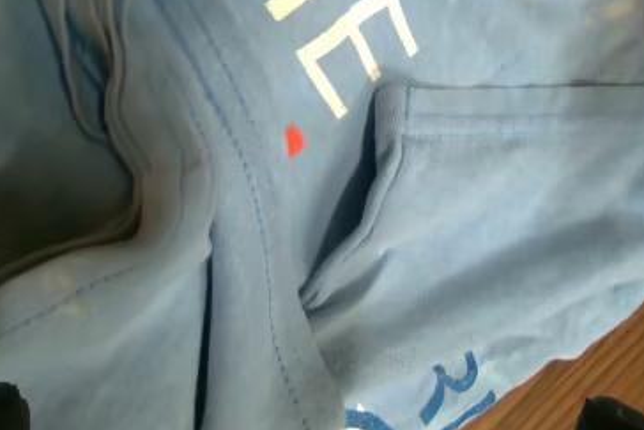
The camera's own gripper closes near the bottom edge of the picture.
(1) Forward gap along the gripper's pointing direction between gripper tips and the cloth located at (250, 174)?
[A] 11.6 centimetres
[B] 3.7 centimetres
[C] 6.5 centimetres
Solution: C
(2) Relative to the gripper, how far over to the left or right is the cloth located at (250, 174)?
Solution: left: 1.3 centimetres
